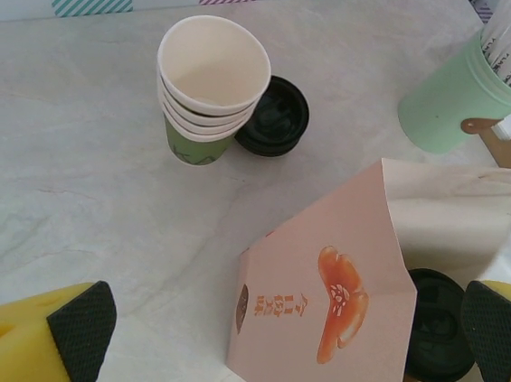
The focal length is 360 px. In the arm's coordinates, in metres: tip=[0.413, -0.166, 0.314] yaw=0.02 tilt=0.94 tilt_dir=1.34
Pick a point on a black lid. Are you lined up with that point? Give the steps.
Black lid: pixel (276, 126)
Spot straight below the gripper: (188, 325)
Error right in the picture ≈ 0.074 m
Error up in the picture ≈ 0.215 m
Picture right, in the arm's axes = (cos(yaw), sin(yaw)) = (cos(0.02), sin(0.02)) = (1.000, 0.020)
Picture up, in the arm's axes = (-sin(yaw), cos(yaw)) = (-0.020, 1.000)
Move = error right × picture right + error up × picture up = 0.074 × (1.000, 0.020) + 0.215 × (-0.020, 1.000) = (0.070, 0.216) m
New position = tip + move = (0.413, -0.166) + (0.070, 0.216) = (0.483, 0.050) m
Length of the move = √(0.070² + 0.216²) = 0.227 m
Lined up (within 0.02 m)? 0.227 ≥ 0.02, so no
